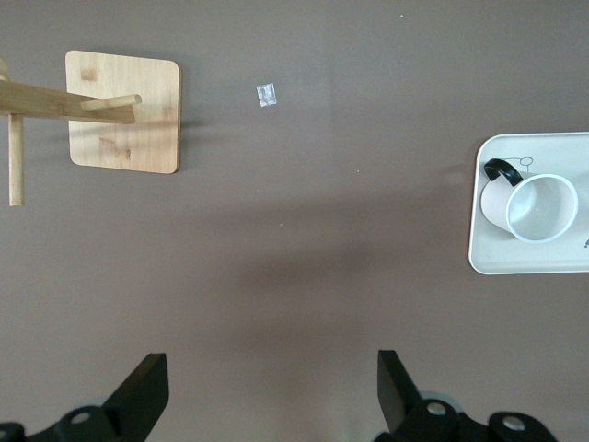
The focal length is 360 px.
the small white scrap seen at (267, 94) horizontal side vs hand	Left.
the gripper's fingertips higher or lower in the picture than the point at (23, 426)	Higher.
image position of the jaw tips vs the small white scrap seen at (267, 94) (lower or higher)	Lower.
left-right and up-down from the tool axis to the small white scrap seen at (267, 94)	Left by 1.3 in, up by 8.7 in.
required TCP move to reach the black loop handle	Right by 11.1 in, up by 4.4 in, forward by 13.1 in.
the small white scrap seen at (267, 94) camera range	20.4 in.
